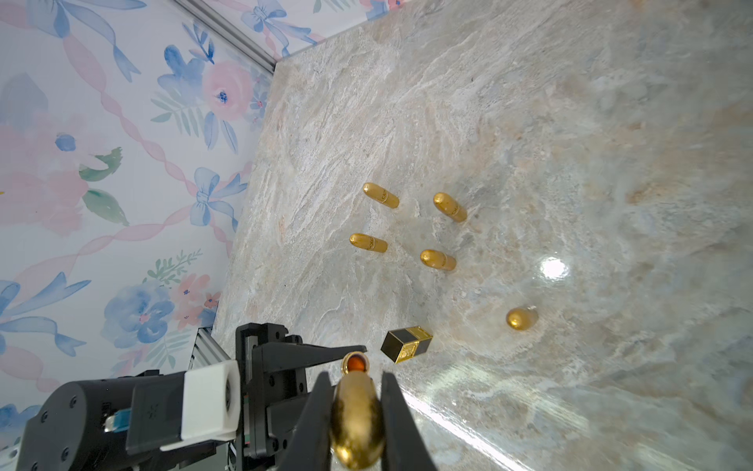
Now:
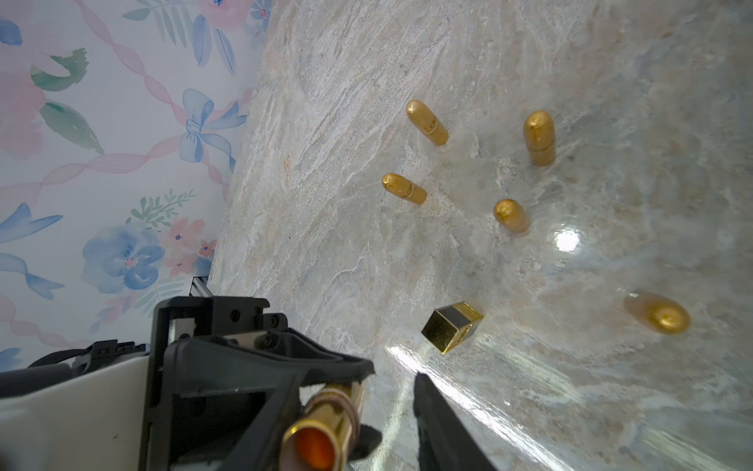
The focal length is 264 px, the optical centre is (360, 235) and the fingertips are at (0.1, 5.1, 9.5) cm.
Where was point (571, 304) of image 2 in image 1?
[487, 320]
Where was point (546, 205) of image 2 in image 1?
[465, 249]
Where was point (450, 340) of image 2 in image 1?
[398, 352]
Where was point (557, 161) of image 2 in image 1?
[468, 218]
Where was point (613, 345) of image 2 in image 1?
[515, 347]
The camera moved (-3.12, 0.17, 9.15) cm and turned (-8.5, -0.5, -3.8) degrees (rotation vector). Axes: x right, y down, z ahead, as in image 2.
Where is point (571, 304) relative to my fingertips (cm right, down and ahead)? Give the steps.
Same point in image 1: (487, 320)
Lens distortion: small
Corrected for the turn = (487, 320) rotated by (8.5, 0.5, 3.8) degrees = (481, 287)
Shift in x = 481 - 571 = -90 px
Pixels from centre = 481 - 360 = 121 px
Depth = (focal length * move right - pixels from centre * move ahead) / shift = (264 * (-3.12) - 121 * 9.15) / (-90) = (-823.68 - 1107.15) / (-90) = -1930.83 / (-90) = 21.5 cm
Right of the camera ≈ 17.4 cm
Down from the camera ≈ 5.2 cm
From the fingertips = (right, down, depth) - fingertips = (17.4, 5.2, 21.5) - (0.1, 5.1, 9.5) = (17.3, 0.1, 12.0) cm
Is that point where the fingertips would close? no
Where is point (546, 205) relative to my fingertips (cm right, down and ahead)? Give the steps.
Same point in image 1: (465, 249)
Lens distortion: small
Corrected for the turn = (465, 249) rotated by (8.5, 0.5, 3.8) degrees = (468, 217)
Shift in x = 468 - 546 = -78 px
Pixels from centre = 468 - 360 = 108 px
Depth = (focal length * move right - pixels from centre * move ahead) / shift = (264 * (-3.12) - 108 * 9.15) / (-78) = (-823.68 - 988.2) / (-78) = -1811.88 / (-78) = 23.2 cm
Right of the camera ≈ 16.5 cm
Down from the camera ≈ -2.5 cm
From the fingertips = (right, down, depth) - fingertips = (16.5, -2.5, 23.2) - (0.1, 5.1, 9.5) = (16.4, -7.6, 13.7) cm
Is that point where the fingertips would close? no
